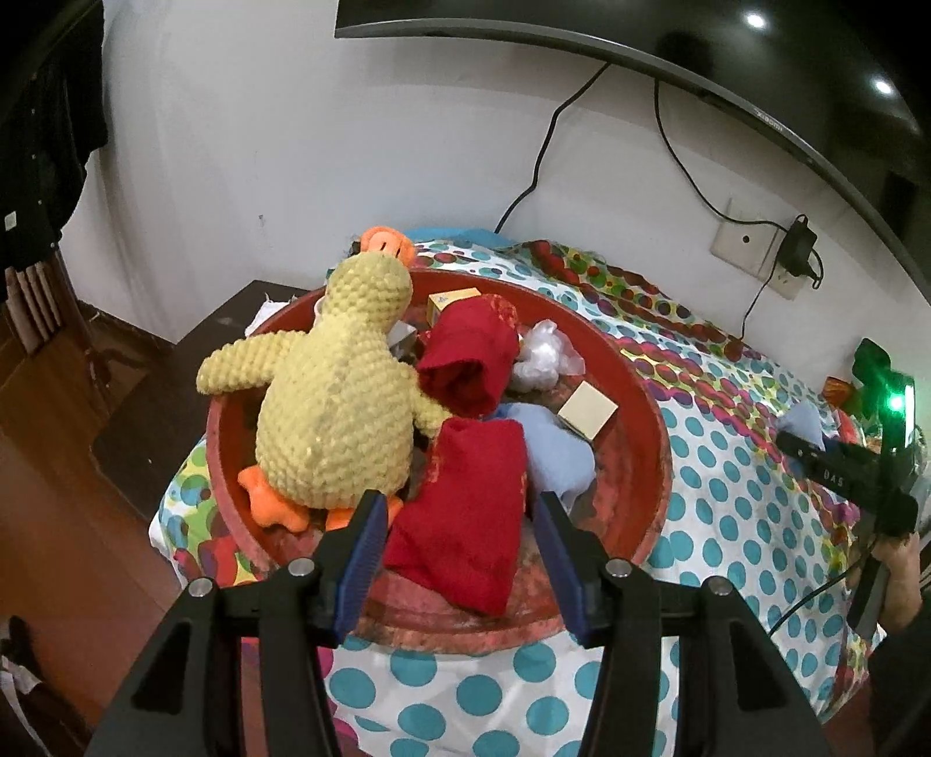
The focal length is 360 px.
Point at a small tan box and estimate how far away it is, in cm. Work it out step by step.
Location: (588, 411)
Opposite edges: (569, 396), (604, 424)
Apparent size = √((604 − 569)² + (424 − 396)²) = 45 px
Actual size ≈ 2.8 cm
Distance from the camera = focal length × actual size ÷ apparent size = 360 × 2.8 ÷ 45 = 22.4 cm
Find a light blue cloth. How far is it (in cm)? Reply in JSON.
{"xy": [553, 449], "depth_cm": 20.4}
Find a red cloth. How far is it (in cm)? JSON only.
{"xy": [466, 513], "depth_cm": 16.7}
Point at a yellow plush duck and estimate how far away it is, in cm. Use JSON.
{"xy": [332, 402], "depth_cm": 16.7}
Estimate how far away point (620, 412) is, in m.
0.280
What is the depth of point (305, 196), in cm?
48.8
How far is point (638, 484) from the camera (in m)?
0.228
